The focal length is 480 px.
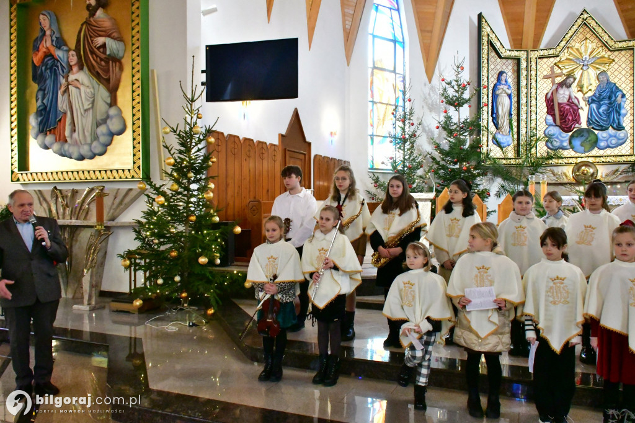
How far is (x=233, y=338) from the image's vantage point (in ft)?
16.0

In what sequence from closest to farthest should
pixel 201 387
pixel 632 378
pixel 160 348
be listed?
pixel 632 378, pixel 201 387, pixel 160 348

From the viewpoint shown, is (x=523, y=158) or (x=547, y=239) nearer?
(x=547, y=239)

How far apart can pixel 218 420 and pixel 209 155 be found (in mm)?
3302

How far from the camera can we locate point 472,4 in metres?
12.8

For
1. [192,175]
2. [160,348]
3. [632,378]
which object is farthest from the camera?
[192,175]

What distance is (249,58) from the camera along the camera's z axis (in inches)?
241

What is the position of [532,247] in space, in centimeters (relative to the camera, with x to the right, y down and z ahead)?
(177, 30, 399)

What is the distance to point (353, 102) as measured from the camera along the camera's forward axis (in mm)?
12961

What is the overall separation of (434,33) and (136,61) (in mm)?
8849

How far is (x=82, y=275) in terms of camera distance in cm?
704

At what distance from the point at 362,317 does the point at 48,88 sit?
5896 mm

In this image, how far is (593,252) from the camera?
388 centimetres

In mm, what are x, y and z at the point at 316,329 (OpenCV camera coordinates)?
(-9, 1197, 4926)

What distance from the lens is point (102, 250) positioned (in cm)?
655

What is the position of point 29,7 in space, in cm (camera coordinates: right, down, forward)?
(-451, -320, 757)

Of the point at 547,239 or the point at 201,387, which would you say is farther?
the point at 201,387

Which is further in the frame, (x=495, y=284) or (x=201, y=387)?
(x=201, y=387)

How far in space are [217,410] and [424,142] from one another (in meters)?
10.8

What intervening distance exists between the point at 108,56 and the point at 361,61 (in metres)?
7.70

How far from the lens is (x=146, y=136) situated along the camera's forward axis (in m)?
6.78

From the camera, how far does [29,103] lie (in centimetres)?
760

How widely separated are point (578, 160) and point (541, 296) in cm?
1082
